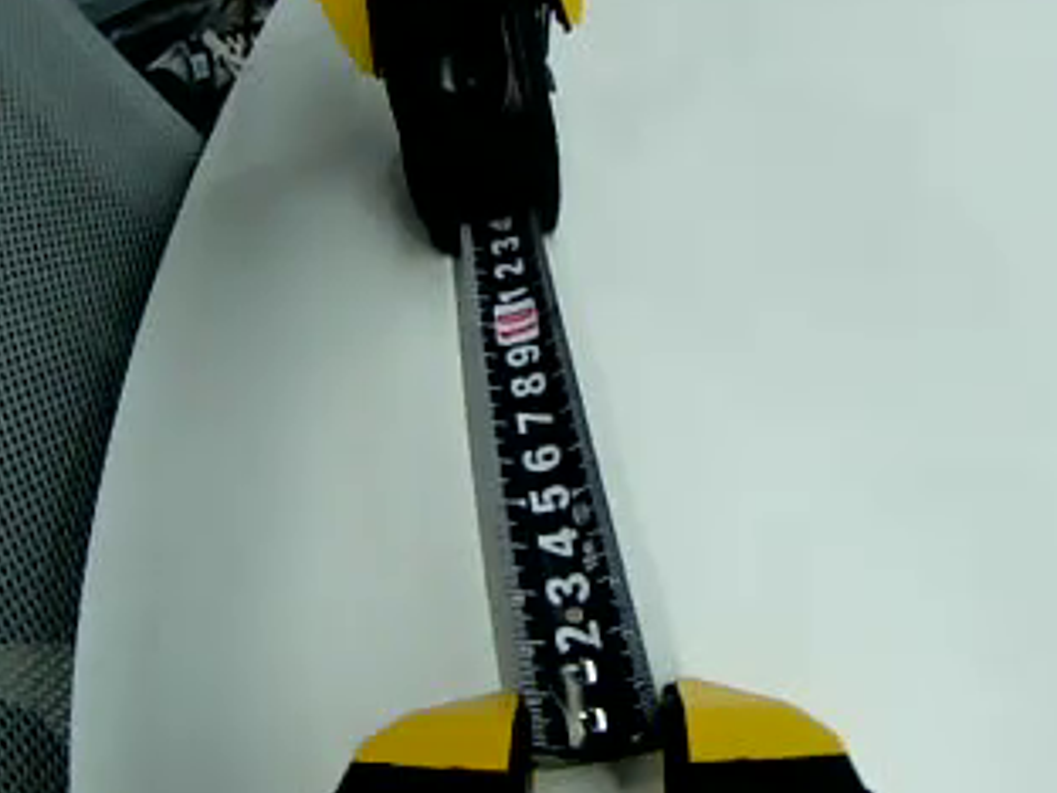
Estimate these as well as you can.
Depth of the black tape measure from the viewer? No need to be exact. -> about 13 centimetres
